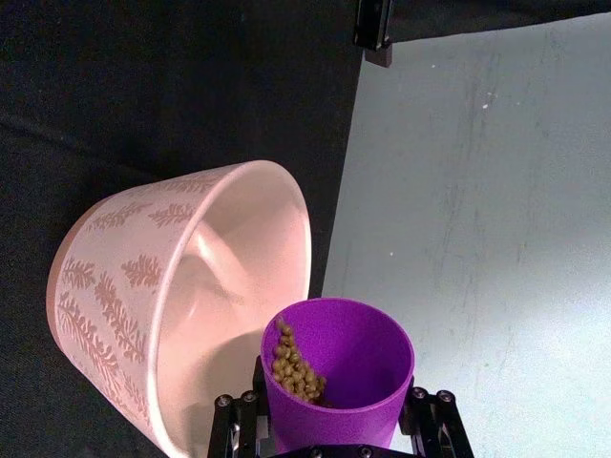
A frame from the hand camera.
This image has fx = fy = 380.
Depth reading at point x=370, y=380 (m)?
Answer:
0.159 metres
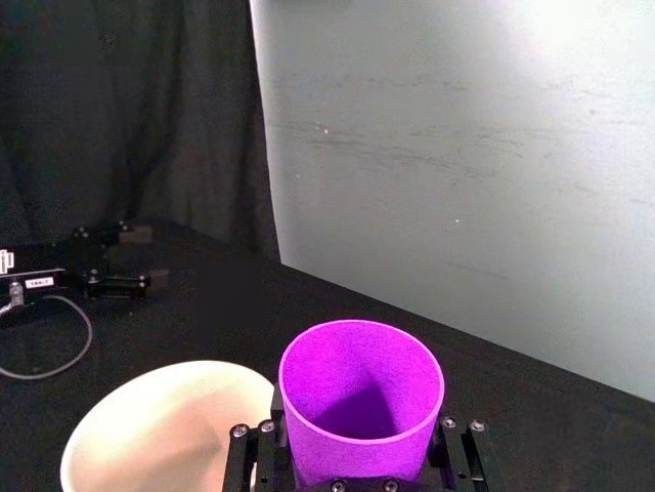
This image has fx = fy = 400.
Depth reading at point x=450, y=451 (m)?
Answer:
0.128 metres
